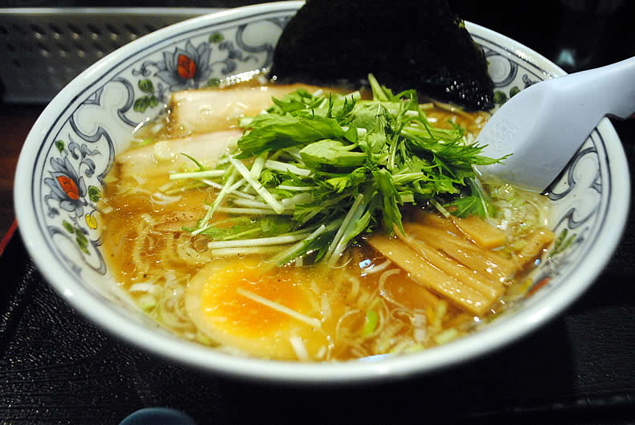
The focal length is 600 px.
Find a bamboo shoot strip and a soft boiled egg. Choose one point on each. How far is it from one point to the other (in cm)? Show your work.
Bamboo shoot strip: pixel (431, 275), depth ~ 19.5 cm
Soft boiled egg: pixel (258, 308), depth ~ 18.7 cm
Difference across the image ~ 5.6 cm
Depth difference = 19.5 - 18.7 = 0.8 cm
Total distance = sqrt(difference across the image**2 + depth difference**2) = sqrt(5.6**2 + 0.8**2) = 5.7 cm
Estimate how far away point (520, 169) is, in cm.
21.8
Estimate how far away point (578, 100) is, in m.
0.203
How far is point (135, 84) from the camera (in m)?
0.253
